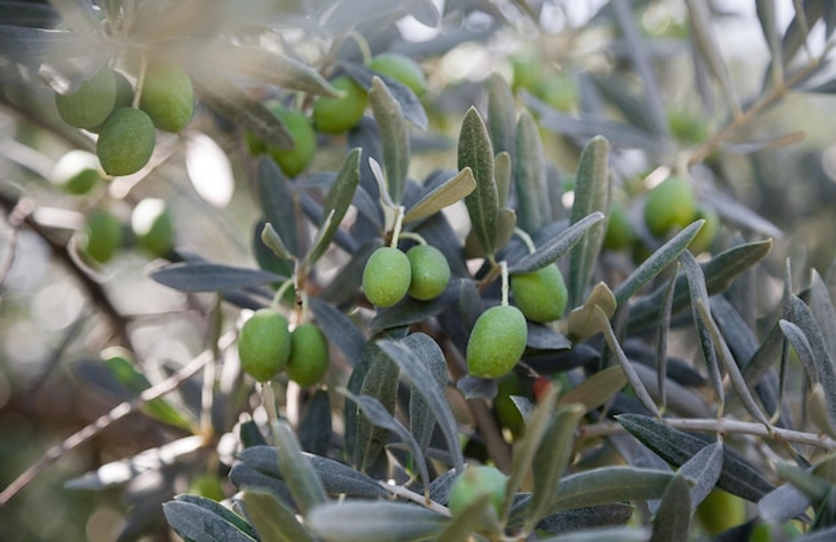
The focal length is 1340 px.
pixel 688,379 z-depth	45.1 centimeters
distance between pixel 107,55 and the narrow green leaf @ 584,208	14.9 centimeters
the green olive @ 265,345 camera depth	40.4 centimeters
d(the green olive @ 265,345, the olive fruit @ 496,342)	7.4 centimeters
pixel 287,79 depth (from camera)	40.8 centimeters
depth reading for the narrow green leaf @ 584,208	40.9 centimeters
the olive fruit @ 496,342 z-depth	37.5 centimeters
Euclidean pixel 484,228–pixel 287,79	7.5 centimeters
